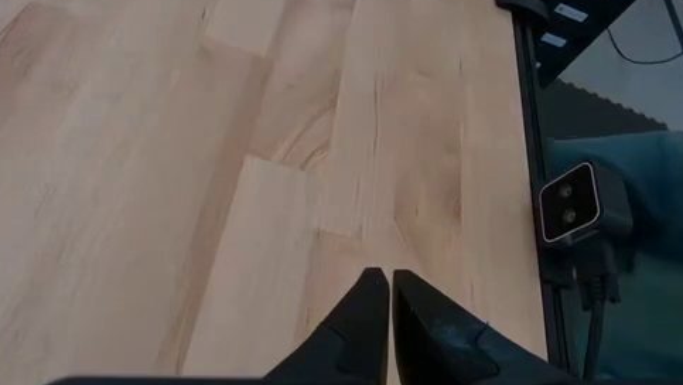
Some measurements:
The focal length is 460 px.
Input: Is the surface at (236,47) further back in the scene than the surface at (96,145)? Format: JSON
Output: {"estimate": true}
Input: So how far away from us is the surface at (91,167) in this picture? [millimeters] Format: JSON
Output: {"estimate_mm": 236}
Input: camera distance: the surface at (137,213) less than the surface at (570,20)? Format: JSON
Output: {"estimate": true}
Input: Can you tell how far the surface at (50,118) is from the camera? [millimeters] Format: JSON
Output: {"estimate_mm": 242}
